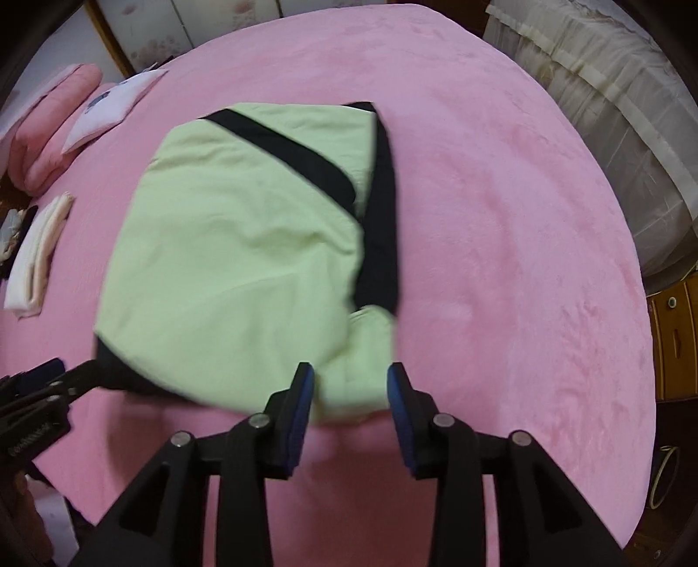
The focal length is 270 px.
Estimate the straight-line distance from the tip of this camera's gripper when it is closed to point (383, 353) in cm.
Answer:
2.4

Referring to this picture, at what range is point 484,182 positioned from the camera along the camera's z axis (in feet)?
0.62

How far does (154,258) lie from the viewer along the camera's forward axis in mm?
178

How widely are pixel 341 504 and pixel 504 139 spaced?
0.34 meters

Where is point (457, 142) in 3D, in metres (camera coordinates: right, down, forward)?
(0.100, -0.148, 0.206)

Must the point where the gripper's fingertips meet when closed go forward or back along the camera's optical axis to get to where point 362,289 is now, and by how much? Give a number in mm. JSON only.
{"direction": "forward", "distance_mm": 30}

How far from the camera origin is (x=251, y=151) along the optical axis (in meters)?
0.20

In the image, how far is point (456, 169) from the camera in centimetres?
19.6

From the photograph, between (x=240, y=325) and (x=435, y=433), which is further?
(x=240, y=325)

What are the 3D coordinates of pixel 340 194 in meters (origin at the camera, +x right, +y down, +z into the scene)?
(-0.007, -0.075, 0.181)

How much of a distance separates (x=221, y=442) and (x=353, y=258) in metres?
0.13

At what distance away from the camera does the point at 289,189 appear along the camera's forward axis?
0.18 meters

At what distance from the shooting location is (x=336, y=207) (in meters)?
0.18

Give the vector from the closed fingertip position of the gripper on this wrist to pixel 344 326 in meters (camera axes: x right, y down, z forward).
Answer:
(-0.005, -0.022, 0.023)

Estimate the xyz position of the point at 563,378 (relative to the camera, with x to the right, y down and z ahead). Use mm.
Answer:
(148, 54, 137)

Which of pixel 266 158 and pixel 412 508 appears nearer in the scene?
pixel 412 508

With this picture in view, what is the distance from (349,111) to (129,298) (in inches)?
10.26

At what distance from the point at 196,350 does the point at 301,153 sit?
0.17 m

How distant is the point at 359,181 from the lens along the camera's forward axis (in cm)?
18.5

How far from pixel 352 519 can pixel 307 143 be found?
0.29 m

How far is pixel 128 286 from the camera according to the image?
170 mm

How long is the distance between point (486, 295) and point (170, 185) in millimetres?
295

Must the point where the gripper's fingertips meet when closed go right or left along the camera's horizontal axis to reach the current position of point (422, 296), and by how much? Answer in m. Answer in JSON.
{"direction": "right", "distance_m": 0.045}

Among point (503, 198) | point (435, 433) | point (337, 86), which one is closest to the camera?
point (435, 433)

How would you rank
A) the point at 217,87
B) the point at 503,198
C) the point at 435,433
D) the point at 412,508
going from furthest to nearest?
1. the point at 217,87
2. the point at 503,198
3. the point at 412,508
4. the point at 435,433

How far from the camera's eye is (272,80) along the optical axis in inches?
12.07

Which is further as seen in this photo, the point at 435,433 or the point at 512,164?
the point at 512,164
